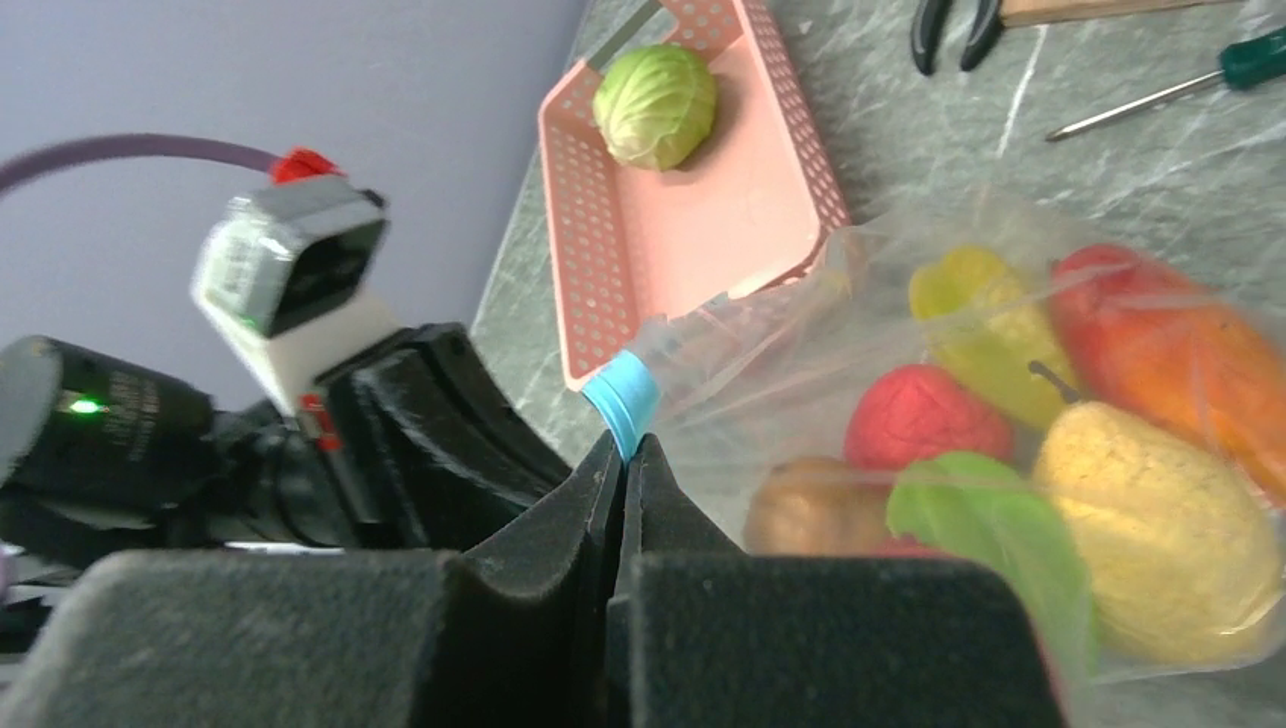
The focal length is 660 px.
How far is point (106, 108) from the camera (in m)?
0.544
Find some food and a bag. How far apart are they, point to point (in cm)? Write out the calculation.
Food: at (658, 91), depth ≈ 48.7 cm
Bag: at (994, 401), depth ≈ 27.0 cm
Gap in the image plane ≈ 25.6 cm
Depth gap = 48.7 - 27.0 = 21.7 cm
Total distance = √(gap in the image plane² + depth gap²) = √(25.6² + 21.7²) = 33.6 cm
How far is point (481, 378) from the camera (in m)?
0.242
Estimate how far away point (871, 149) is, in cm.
43.3
